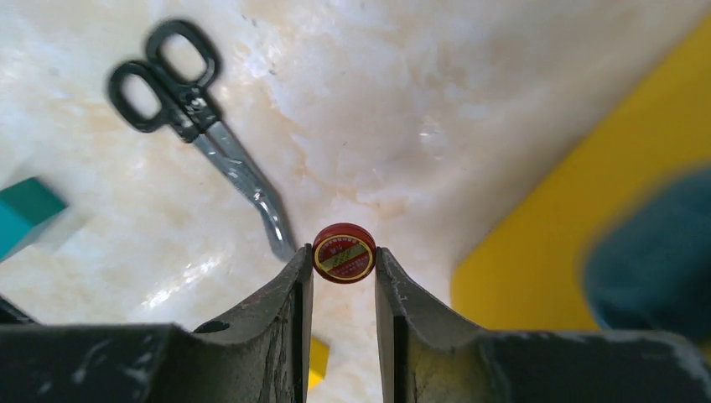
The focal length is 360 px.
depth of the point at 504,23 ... 15.5 cm.
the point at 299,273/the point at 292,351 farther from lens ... The point at 299,273.
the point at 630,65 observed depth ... 15.8 cm.
